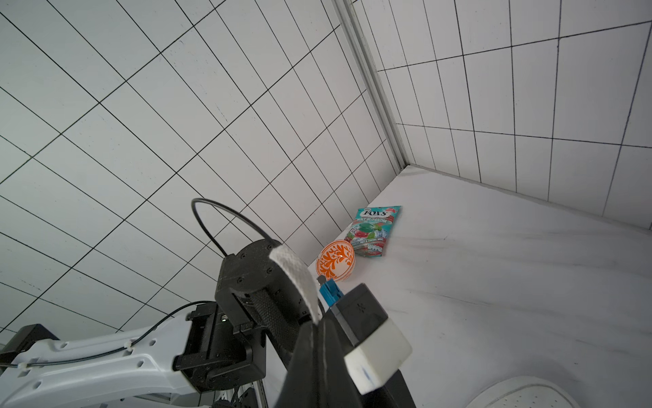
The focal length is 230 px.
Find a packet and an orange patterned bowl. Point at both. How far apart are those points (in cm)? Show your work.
Packet: pixel (372, 224), depth ≈ 65.0 cm
Orange patterned bowl: pixel (336, 261), depth ≈ 62.7 cm
Offset in the image plane ≈ 13.9 cm
Depth offset = 65.0 − 62.7 = 2.3 cm
Distance = √(offset in the image plane² + depth offset²) = √(13.9² + 2.3²) = 14.1 cm
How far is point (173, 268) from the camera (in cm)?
57.9
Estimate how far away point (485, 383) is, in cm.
35.2
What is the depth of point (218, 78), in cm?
49.9
